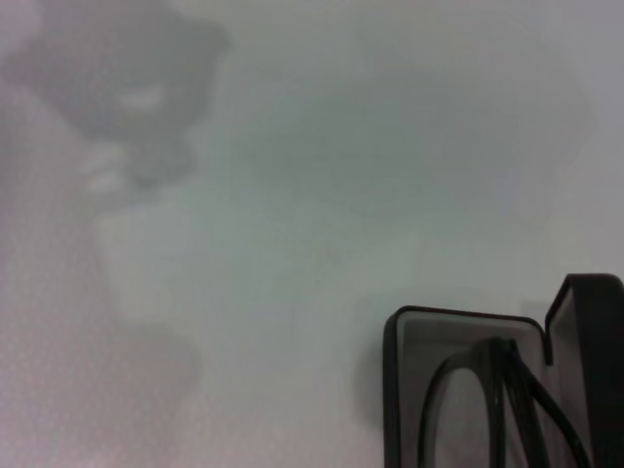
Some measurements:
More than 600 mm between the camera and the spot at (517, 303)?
nope
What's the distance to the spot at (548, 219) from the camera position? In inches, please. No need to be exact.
11 in
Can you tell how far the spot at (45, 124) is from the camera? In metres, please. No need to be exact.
0.25 m
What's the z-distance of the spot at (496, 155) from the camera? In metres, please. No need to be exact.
0.30 m
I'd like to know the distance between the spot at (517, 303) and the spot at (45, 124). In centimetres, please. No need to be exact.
22 cm
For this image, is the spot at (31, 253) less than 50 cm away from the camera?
yep
